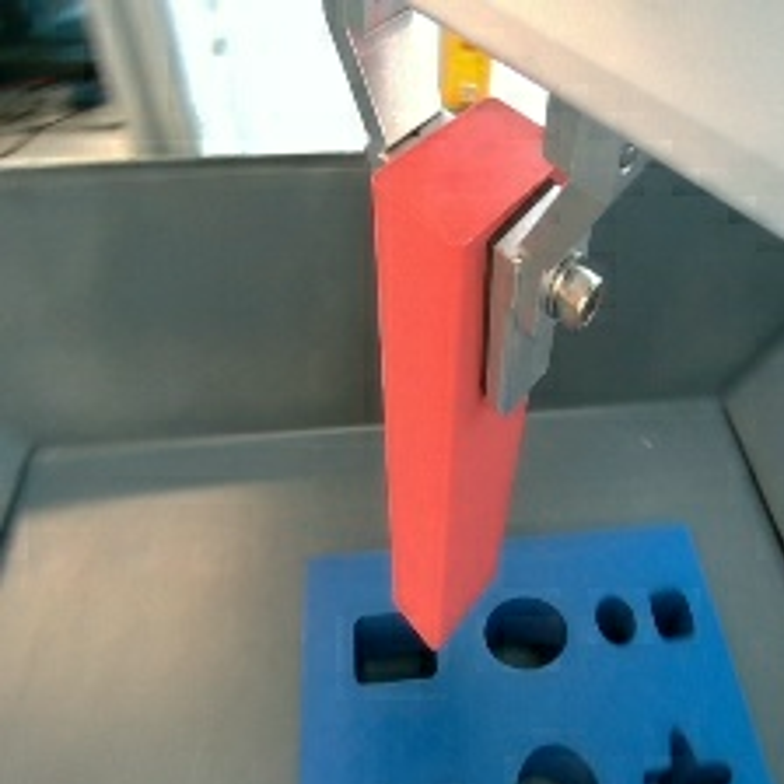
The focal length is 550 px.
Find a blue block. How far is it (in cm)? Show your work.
Position in the image: (568, 698)
Opposite edges: (302, 712), (747, 712)
Apparent size = 747 - 302 = 445 px
Physical size ≈ 22.6 cm
Depth = focal length · physical size / apparent size = 550 · 22.6 / 445 = 27.9 cm
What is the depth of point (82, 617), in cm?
33.6
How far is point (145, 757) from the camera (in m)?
0.301
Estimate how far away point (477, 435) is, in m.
0.150
